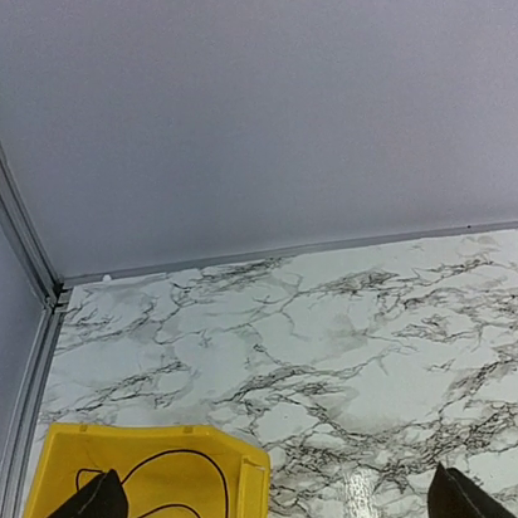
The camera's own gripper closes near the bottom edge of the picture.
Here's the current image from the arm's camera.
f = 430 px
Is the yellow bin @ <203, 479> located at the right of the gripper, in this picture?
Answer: No
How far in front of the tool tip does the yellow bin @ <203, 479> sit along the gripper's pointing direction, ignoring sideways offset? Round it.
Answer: Approx. 17 cm.
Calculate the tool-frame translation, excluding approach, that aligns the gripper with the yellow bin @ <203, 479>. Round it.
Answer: 6 cm left, 21 cm down.
